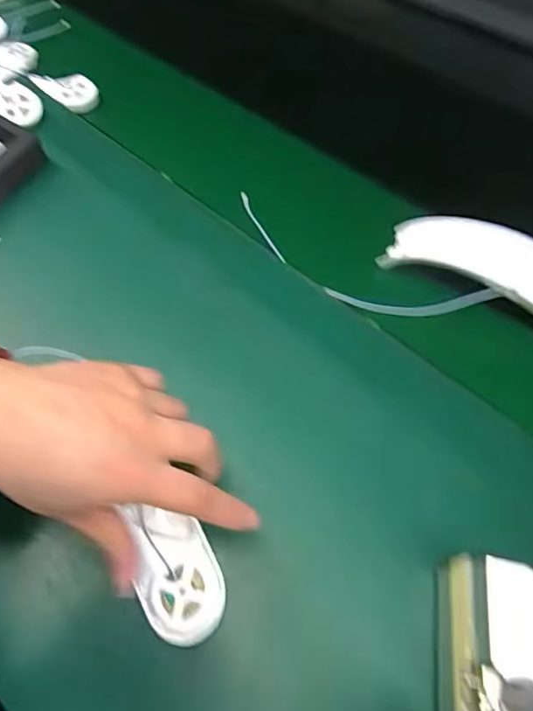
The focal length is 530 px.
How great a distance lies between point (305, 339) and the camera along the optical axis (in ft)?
1.457

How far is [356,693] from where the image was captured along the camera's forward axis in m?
0.347

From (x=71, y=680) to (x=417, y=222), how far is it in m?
0.419

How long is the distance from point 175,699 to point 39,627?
0.310 feet

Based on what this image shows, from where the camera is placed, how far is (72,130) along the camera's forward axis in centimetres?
52.6

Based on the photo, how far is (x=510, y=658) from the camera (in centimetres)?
28.5

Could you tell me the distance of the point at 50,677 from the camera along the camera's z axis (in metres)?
0.336

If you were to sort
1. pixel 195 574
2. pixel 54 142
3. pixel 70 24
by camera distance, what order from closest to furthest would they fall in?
pixel 195 574
pixel 54 142
pixel 70 24

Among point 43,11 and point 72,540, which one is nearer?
point 72,540

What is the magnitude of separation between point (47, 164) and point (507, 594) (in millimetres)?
493

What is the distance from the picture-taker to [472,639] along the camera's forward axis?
1.009 ft

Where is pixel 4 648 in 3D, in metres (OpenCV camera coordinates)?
(-0.169, 0.184, 0.339)

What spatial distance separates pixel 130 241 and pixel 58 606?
0.293 m

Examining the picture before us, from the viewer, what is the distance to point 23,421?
0.255 meters

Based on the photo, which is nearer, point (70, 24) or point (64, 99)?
point (64, 99)

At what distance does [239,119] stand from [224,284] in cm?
21.6

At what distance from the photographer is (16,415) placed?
10.03 inches

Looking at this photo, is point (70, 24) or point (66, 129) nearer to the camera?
point (66, 129)

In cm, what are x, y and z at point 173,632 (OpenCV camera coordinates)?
(-5.8, 15.9, 32.6)

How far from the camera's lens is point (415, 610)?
36.4 centimetres

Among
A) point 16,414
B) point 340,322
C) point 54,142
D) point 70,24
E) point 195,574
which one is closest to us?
point 16,414

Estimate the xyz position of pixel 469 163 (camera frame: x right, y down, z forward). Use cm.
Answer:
(44.4, -44.1, 123.4)

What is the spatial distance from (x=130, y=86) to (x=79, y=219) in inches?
8.48
